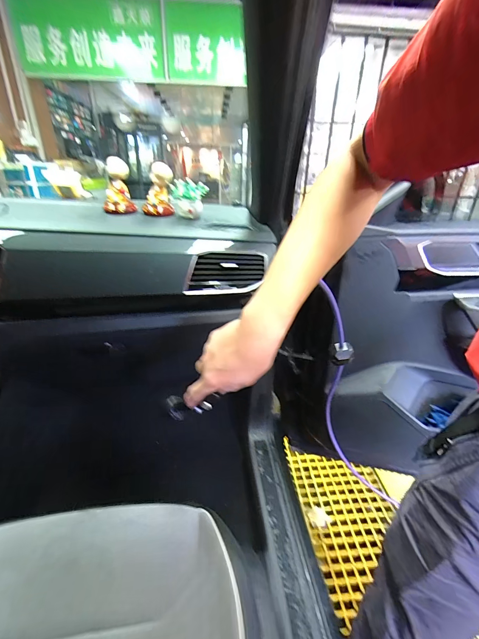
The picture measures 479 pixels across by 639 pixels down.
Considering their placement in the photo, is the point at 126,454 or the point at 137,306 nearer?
the point at 137,306

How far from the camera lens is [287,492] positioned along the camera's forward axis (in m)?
0.856

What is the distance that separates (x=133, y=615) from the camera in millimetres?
395

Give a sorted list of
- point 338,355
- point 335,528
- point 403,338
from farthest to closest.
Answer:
point 335,528 > point 403,338 > point 338,355

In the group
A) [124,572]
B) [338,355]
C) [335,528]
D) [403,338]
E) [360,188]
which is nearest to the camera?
[360,188]

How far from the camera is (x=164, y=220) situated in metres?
0.660

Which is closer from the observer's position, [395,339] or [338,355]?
[338,355]

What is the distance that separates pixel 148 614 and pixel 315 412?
2.443 feet

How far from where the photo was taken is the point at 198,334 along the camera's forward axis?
2.086ft

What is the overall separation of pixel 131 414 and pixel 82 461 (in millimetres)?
151

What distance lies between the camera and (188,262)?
0.584 metres

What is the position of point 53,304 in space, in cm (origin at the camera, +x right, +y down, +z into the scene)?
(-33.8, -2.7, 54.0)

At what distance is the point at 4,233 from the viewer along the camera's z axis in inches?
20.90

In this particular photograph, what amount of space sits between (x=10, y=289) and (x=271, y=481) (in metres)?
0.799

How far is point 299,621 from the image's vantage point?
59.2 centimetres

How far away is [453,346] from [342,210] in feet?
2.101

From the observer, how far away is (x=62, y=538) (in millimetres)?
449

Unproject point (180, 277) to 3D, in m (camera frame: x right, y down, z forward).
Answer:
(-0.116, -0.083, 0.582)

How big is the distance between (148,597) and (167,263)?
0.519 m

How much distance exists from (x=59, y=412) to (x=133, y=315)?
1.055 feet

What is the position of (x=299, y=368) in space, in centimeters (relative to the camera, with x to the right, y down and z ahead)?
(20.5, 17.0, 102.2)

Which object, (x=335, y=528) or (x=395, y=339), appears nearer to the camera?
(x=395, y=339)

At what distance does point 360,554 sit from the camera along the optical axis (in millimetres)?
1071
